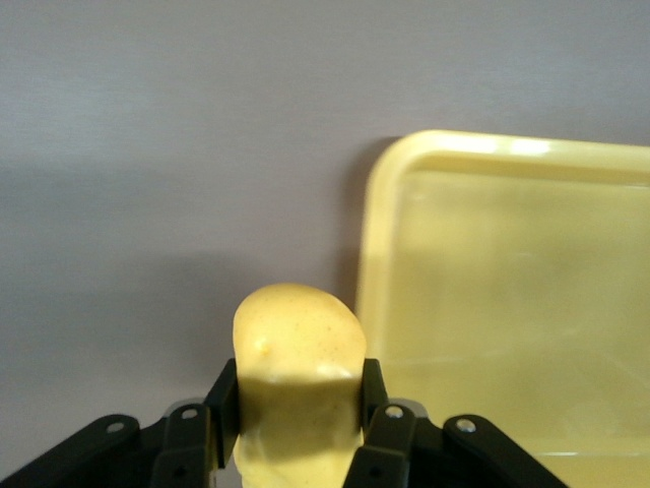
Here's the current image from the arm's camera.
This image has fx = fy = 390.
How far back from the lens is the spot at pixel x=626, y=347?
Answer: Approx. 30 centimeters
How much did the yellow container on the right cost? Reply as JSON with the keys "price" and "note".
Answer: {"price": null, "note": "The photo can't show what it cost."}
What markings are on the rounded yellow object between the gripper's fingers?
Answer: Small dark specks
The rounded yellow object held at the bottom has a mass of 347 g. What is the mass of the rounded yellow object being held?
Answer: The rounded yellow object has a mass of 347 g.
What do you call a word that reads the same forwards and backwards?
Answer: A palindrome
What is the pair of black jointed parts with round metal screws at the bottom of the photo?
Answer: Gripper fingers
